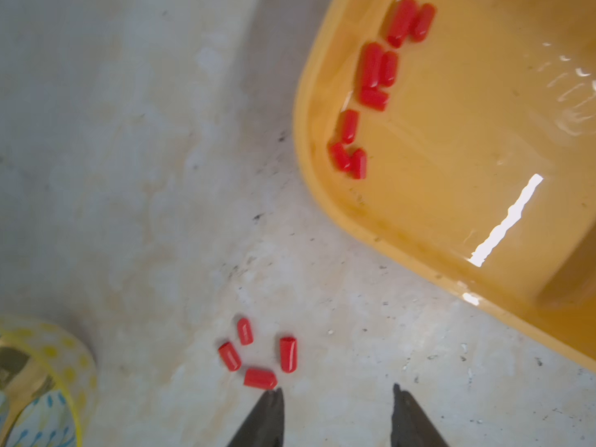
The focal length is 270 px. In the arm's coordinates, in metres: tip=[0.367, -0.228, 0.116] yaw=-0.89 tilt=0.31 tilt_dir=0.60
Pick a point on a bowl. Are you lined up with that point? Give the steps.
Bowl: pixel (53, 434)
Where the gripper would land: (324, 290)
Error right in the image ≈ -0.190 m
Error up in the image ≈ -0.089 m
Image right, in the arm's axes = (cos(yaw), sin(yaw)) = (cos(-0.89), sin(-0.89)) = (0.629, -0.777)
Image up, in the arm's axes = (-sin(yaw), cos(yaw)) = (0.777, 0.629)
Move = error right × image right + error up × image up = -0.190 × (0.629, -0.777) + (-0.089) × (0.777, 0.629) = (-0.189, 0.092) m
Goal = tip + move = (0.367, -0.228) + (-0.189, 0.092) = (0.178, -0.136) m
Length of the move = √((-0.189)² + 0.092²) = 0.210 m
Lined up (within 0.02 m)? 0.210 ≥ 0.02, so no
